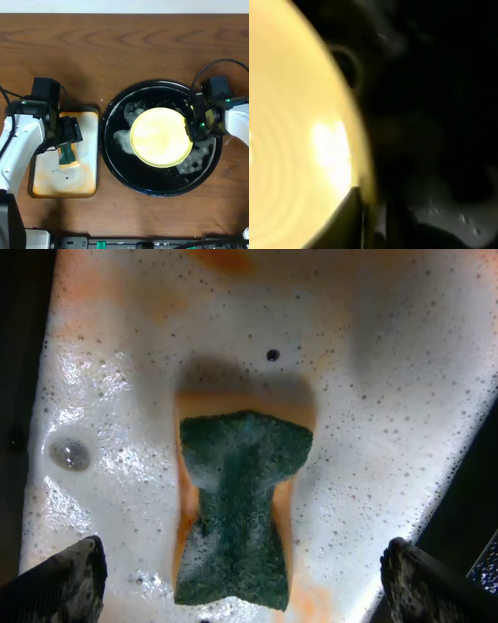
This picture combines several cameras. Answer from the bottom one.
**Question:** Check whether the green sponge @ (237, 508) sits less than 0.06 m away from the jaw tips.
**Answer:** yes

